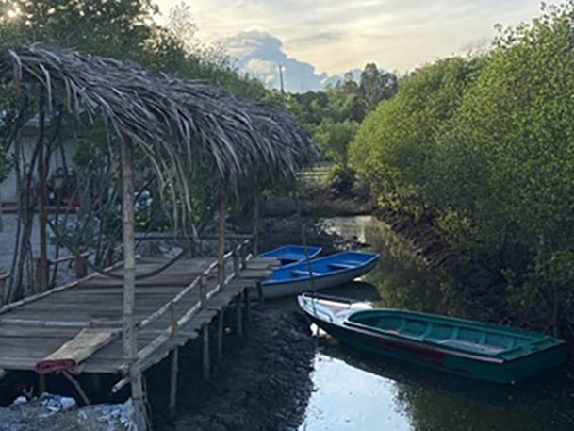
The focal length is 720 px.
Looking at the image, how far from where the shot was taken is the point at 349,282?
2111 cm

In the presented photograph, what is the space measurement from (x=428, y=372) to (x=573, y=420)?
10.2 feet

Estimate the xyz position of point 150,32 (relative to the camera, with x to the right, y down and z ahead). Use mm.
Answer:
(-3617, -4846, 19340)

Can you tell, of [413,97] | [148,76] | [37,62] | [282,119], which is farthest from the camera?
[413,97]

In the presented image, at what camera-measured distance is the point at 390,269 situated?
24.0 m

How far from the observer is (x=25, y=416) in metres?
8.35

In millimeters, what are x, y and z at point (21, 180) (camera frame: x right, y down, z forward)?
(-4709, -612, 12943)

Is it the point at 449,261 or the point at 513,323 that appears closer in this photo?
the point at 513,323

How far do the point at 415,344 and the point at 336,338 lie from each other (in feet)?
7.80

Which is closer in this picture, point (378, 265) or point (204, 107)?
point (204, 107)

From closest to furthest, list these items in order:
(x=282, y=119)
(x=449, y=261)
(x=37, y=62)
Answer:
(x=37, y=62)
(x=282, y=119)
(x=449, y=261)

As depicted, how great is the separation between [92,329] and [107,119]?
2.98 metres

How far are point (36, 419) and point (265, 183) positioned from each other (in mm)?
6841

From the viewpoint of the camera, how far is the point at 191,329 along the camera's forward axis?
1040 centimetres

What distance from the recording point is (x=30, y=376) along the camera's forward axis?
10.3 meters

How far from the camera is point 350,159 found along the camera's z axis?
38.2 meters

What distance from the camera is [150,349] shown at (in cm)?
902

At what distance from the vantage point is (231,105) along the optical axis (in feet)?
39.1

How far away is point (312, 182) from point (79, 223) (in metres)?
27.3

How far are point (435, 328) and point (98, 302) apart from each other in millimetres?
6975

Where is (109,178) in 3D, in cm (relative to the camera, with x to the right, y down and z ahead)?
(-398, -82, 1635)

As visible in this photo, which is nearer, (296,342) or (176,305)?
(176,305)

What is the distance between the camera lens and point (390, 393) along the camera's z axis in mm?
13025
